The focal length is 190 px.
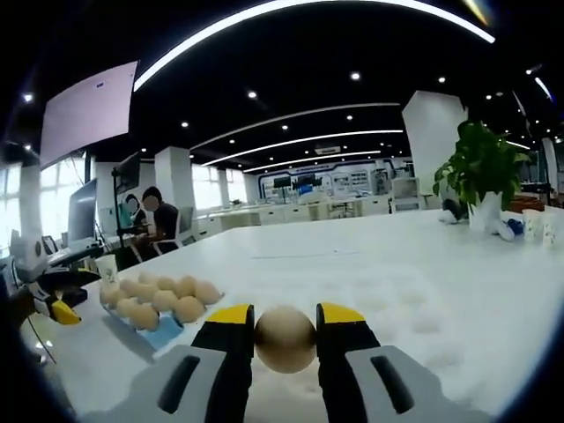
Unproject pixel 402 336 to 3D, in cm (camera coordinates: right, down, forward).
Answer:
(10.7, 10.8, 12.0)

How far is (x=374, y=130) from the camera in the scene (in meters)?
4.474

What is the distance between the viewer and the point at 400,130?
4326 mm

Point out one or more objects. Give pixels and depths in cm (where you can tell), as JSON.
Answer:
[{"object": "counter", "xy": [458, 282]}, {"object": "egg tray", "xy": [162, 333], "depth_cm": 15.7}]

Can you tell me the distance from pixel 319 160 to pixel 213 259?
516.5cm

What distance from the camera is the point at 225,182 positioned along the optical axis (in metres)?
5.544

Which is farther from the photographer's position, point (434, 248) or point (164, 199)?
point (164, 199)

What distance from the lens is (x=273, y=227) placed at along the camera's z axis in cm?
103.3

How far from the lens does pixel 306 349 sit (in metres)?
0.085

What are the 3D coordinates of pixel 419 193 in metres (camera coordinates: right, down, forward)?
(2.106, -0.394, 2.361)

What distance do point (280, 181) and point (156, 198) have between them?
3.887m

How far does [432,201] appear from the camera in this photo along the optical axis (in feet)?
7.636

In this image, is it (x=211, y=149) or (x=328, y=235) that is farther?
(x=211, y=149)

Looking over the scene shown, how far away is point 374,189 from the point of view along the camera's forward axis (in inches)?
120.73

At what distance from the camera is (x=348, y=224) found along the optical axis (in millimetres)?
833

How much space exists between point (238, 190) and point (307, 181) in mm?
2087

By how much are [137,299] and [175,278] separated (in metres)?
0.209

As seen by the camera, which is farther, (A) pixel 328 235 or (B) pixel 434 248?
(A) pixel 328 235
